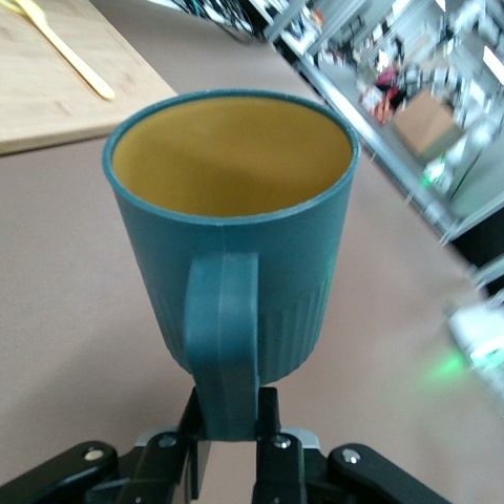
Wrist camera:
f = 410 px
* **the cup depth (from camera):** 6 in
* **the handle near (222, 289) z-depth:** 4 in
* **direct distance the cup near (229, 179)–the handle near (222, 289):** 3 in
